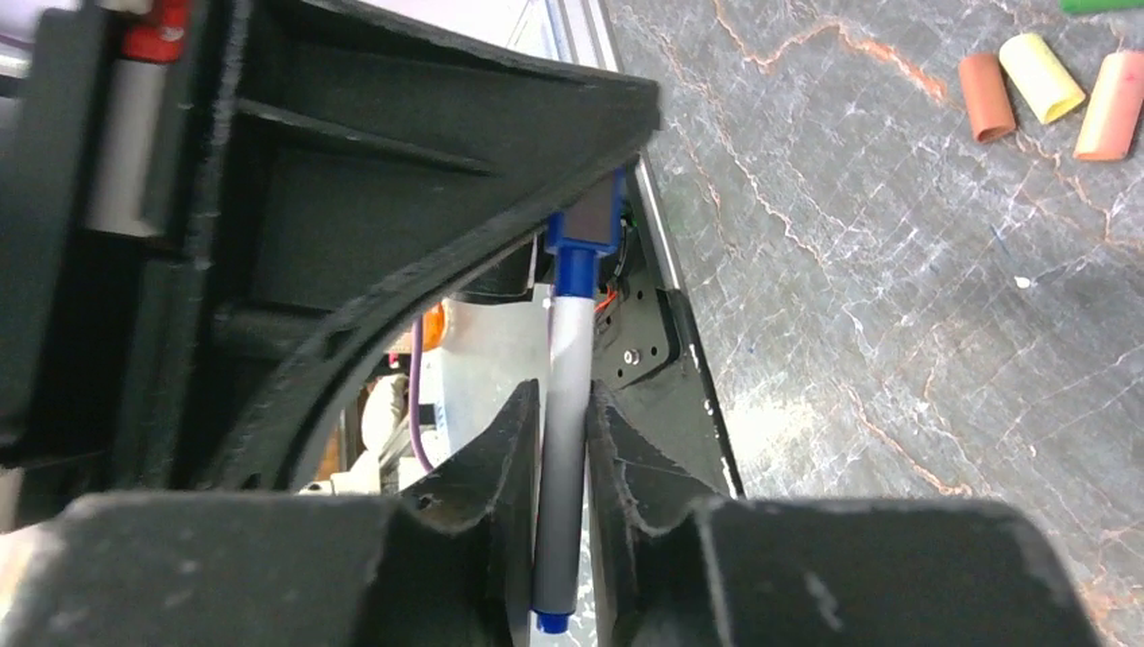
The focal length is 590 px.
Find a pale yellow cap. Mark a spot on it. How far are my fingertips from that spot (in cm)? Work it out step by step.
Where the fingertips would meet: pixel (562, 391), depth ≈ 15.0 cm
Pale yellow cap: pixel (1050, 90), depth ≈ 19.2 cm
Ahead = object depth - fingertip depth = 19.2 - 15.0 = 4.2 cm
Right of the fingertips ≈ 16.2 cm
Down from the fingertips ≈ -9.5 cm
Distance = √(ahead² + right² + down²) = √(4.2² + 16.2² + (-9.5)²) = 19.2 cm
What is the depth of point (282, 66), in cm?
11.1
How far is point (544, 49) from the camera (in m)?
0.54
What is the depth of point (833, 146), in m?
0.27
